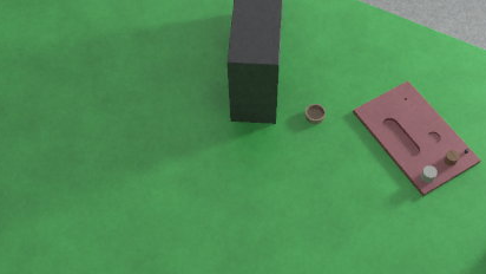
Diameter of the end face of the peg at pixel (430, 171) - 1.9 centimetres
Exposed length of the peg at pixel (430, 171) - 1.7 centimetres
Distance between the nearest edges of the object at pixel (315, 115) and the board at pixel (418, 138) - 4.3 centimetres
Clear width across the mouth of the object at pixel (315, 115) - 2.6 centimetres
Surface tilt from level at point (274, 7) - 0°
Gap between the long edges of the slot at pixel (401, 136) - 2.4 centimetres
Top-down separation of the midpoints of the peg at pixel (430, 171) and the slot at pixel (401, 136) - 7.3 centimetres
